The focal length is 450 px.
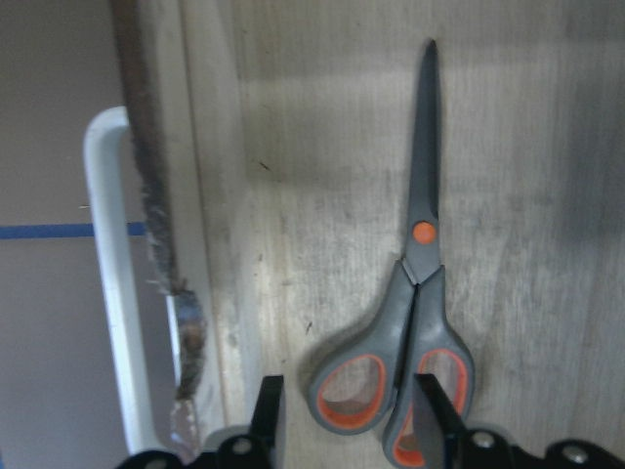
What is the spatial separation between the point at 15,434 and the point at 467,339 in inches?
14.67

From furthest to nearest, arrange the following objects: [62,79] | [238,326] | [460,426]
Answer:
[62,79] → [238,326] → [460,426]

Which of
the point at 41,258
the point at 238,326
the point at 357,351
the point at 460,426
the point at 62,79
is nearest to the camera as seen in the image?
the point at 460,426

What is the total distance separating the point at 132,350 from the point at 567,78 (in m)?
0.22

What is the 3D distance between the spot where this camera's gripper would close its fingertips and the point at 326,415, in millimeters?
73

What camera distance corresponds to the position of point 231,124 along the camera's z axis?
0.624 feet

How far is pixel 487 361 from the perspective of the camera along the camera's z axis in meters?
0.22

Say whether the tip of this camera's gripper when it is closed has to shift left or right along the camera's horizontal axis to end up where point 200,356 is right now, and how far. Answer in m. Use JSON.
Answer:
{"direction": "left", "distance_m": 0.056}

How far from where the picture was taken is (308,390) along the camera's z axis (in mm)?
232

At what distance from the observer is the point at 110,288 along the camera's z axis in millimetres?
188

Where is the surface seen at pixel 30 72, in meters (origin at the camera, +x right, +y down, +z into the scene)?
(-0.195, -0.113, 0.311)

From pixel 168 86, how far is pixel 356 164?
0.09 metres

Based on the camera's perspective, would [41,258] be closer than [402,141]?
No

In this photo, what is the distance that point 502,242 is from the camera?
0.21m

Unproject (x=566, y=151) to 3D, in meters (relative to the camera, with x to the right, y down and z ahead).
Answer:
(0.109, -0.036, 0.195)

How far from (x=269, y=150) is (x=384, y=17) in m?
0.07

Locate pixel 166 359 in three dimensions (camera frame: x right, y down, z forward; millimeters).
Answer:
(-116, 97, 357)

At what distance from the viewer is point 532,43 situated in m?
0.19

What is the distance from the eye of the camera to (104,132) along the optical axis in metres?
0.17

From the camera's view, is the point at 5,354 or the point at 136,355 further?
the point at 5,354

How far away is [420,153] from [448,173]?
0.02m

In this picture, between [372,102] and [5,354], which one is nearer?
[372,102]

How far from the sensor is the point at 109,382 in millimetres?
361

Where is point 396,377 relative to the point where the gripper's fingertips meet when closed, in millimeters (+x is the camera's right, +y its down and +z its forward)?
(28, 10, 59)

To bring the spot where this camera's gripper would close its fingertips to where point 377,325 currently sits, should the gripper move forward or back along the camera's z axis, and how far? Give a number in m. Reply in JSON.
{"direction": "forward", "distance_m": 0.055}

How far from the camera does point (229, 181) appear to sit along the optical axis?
0.18 meters

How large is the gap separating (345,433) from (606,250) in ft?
0.49
